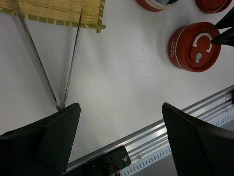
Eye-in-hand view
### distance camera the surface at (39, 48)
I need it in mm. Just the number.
295

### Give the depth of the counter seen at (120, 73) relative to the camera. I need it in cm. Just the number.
35.9

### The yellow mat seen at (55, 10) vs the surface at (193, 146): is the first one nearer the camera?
No

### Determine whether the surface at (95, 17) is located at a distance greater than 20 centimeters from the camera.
Yes

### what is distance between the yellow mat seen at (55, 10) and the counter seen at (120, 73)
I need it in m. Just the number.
0.192

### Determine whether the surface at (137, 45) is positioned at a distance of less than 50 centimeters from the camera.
Yes

